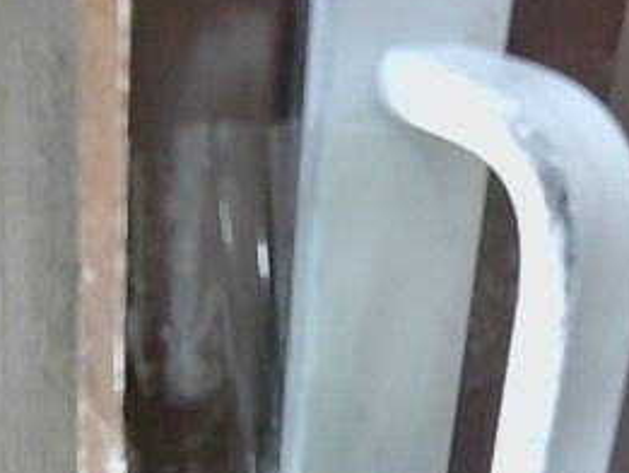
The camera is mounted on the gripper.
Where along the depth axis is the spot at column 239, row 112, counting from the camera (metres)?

Roughly 0.128 m

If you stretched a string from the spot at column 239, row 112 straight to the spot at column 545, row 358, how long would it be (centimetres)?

Roughly 4.3 cm

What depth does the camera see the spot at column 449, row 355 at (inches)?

Roughly 5.8 in

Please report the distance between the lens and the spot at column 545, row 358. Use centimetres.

Roughly 11.5 cm

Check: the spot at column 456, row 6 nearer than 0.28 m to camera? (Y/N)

Y

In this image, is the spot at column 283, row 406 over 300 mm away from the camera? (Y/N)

N

